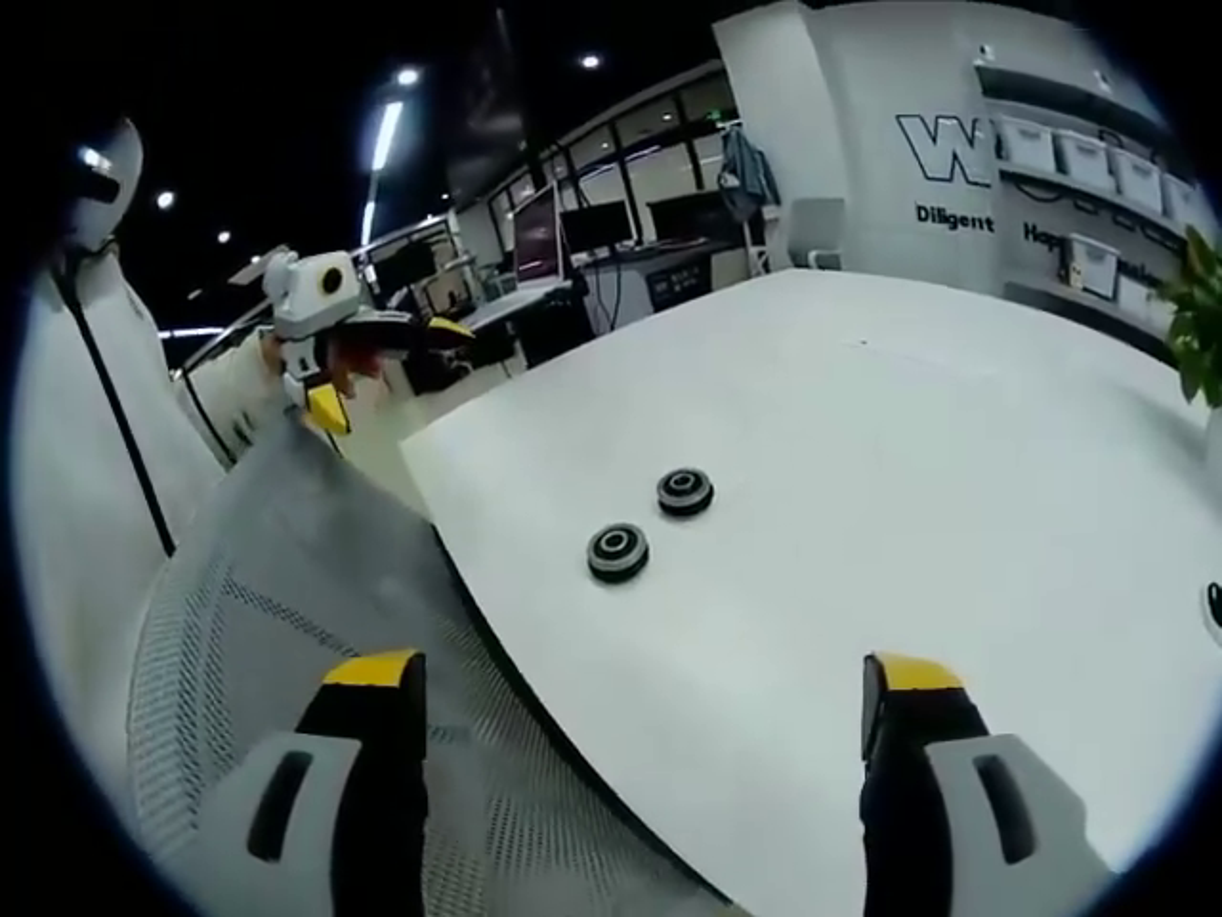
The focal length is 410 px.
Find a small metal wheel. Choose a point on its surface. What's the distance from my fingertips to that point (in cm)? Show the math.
Where the fingertips would meet: pixel (641, 653), depth ≈ 12.5 cm
Small metal wheel: pixel (617, 553), depth ≈ 26.6 cm
Ahead = object depth − fingertip depth = 26.6 − 12.5 = 14.1 cm
Right of the fingertips ≈ -1.2 cm
Down from the fingertips ≈ -0.6 cm
Straight-line distance = √(ahead² + right² + down²) = √(14.1² + (-1.2)² + (-0.6)²) = 14.2 cm
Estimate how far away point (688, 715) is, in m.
0.180
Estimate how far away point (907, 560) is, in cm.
21.4
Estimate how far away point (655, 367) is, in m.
0.581
